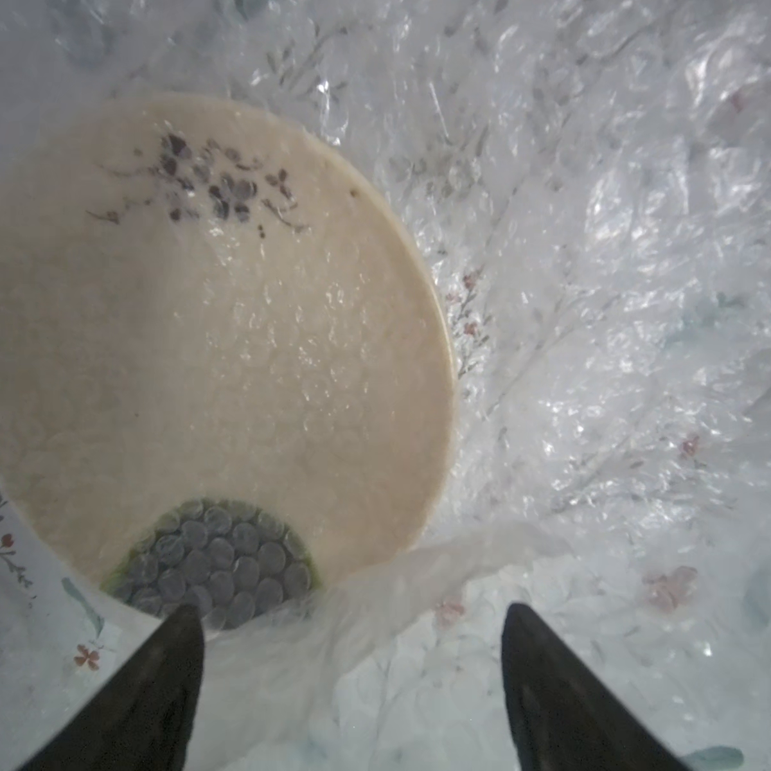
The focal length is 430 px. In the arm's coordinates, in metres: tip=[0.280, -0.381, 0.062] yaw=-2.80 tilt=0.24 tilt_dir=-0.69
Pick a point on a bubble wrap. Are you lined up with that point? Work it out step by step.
Bubble wrap: pixel (708, 267)
Where the gripper would land: (379, 497)
Gap right in the picture: about 0.089 m
Gap up in the picture: about 0.070 m
Picture right, in the arm's axes = (cos(yaw), sin(yaw)) = (cos(-2.80), sin(-2.80)) = (-0.942, -0.335)
Picture up, in the arm's axes = (-sin(yaw), cos(yaw)) = (0.335, -0.942)
Move = gap right * picture right + gap up * picture up = 0.089 * (-0.942, -0.335) + 0.070 * (0.335, -0.942) = (-0.060, -0.096) m
Target = tip + move = (0.280, -0.381) + (-0.060, -0.096) = (0.220, -0.477) m
Length of the move = sqrt((-0.060)^2 + (-0.096)^2) = 0.113 m
Lined up (within 0.02 m)? 0.113 >= 0.02, so no
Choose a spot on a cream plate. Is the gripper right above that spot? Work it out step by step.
Cream plate: pixel (207, 347)
Where the gripper would land: (379, 497)
Gap right in the picture: about -0.055 m
Gap up in the picture: about 0.048 m
Picture right, in the arm's axes = (cos(yaw), sin(yaw)) = (cos(-2.80), sin(-2.80)) = (-0.942, -0.335)
Picture up, in the arm's axes = (-sin(yaw), cos(yaw)) = (0.335, -0.942)
Move = gap right * picture right + gap up * picture up = -0.055 * (-0.942, -0.335) + 0.048 * (0.335, -0.942) = (0.068, -0.027) m
Target = tip + move = (0.280, -0.381) + (0.068, -0.027) = (0.348, -0.408) m
Length of the move = sqrt(0.068^2 + (-0.027)^2) = 0.073 m
Lined up (within 0.02 m)? 0.073 >= 0.02, so no
